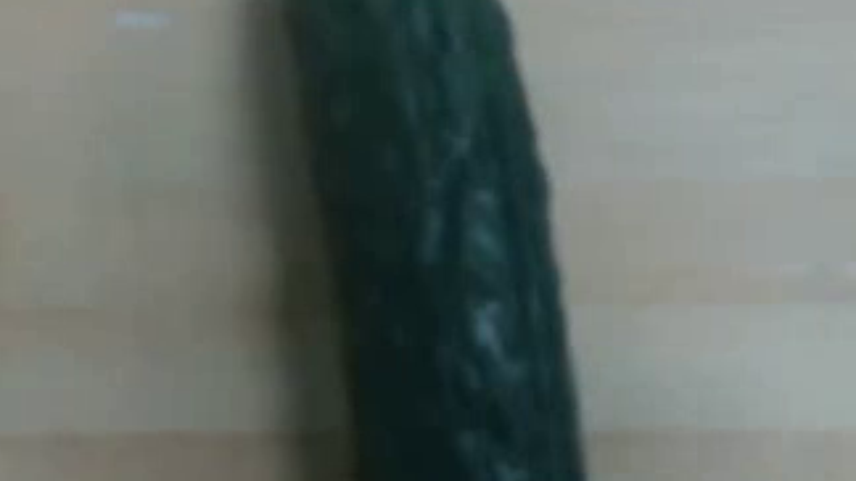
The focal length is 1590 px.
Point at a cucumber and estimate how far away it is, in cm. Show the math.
Pixel: (424, 151)
Endpoints: (353, 389), (565, 358)
Apparent span = sqrt((565 - 353)**2 + (389 - 358)**2) = 214 px
Physical span ~ 3.5 cm
Distance = focal length * physical span / apparent span = 1590 * 3.5 / 214 = 26.0 cm
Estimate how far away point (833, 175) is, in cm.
29.7
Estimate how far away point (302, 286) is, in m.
0.294
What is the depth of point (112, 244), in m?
0.295
